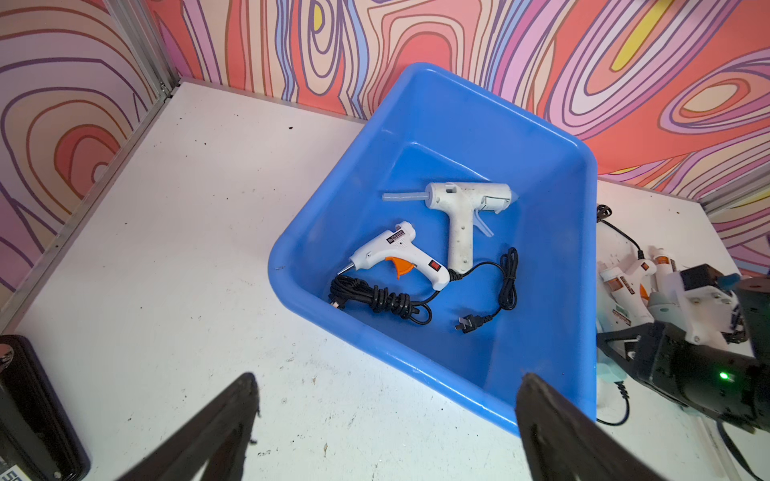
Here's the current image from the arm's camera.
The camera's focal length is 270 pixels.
Determine if the end effector, advanced 47 centimeters along its pointing direction, would still be short of the small white glue gun near (391, 246). Return a boolean.
Answer:
false
Compute the lateral displacement of the small white glue gun near (391, 246) from the center of the fingertips. (Unit: cm)
Answer:
0.7 to the right
